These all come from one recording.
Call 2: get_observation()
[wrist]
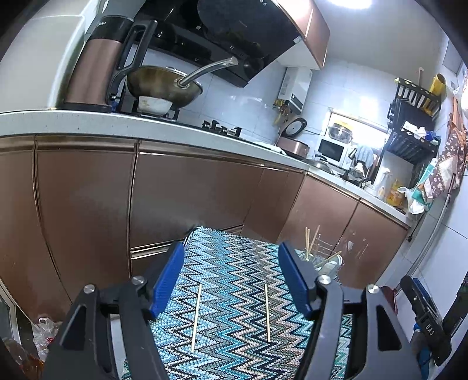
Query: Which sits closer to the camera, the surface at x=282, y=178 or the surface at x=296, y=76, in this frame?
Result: the surface at x=282, y=178
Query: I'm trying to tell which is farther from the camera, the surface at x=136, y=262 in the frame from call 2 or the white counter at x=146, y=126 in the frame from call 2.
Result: the surface at x=136, y=262 in the frame from call 2
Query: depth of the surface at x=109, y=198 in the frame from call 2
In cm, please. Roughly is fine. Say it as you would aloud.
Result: thirty-six centimetres
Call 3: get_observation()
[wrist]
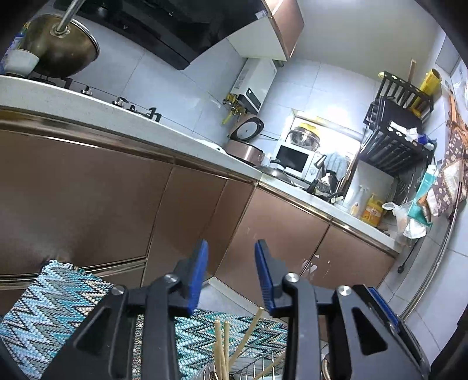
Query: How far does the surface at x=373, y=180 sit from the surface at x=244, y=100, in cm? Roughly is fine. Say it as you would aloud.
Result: one hundred twenty-one centimetres
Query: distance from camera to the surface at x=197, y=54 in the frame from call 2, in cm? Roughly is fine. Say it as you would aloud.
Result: seventy-four centimetres
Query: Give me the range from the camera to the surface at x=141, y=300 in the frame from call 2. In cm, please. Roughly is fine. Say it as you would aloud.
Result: six centimetres
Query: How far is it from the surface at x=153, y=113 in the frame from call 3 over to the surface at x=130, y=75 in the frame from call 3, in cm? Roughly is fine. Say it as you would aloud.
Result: thirty-nine centimetres
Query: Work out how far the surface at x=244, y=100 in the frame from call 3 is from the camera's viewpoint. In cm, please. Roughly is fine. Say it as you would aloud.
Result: one hundred twenty-six centimetres
